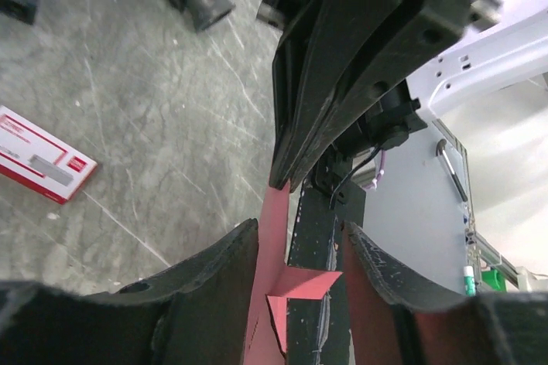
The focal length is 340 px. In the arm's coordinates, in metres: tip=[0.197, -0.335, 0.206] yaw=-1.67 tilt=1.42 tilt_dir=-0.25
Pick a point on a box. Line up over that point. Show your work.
Box: pixel (28, 155)
Where the gripper would land: (146, 285)
Error right in the image ~ -0.105 m
Error up in the image ~ 0.073 m
Image right, in the arm's axes = (cos(yaw), sin(yaw)) = (cos(-1.67), sin(-1.67)) = (-0.099, -0.995)
Image up, in the arm's axes = (-sin(yaw), cos(yaw)) = (0.995, -0.099)
Move = error right * image right + error up * image up = -0.105 * (-0.099, -0.995) + 0.073 * (0.995, -0.099) = (0.083, 0.097) m
New position = tip + move = (0.197, -0.335) + (0.083, 0.097) = (0.280, -0.238) m
Distance to move = sqrt(0.083**2 + 0.097**2) = 0.128 m
Lined up before the move (within 0.02 m)? 0.128 >= 0.02, so no
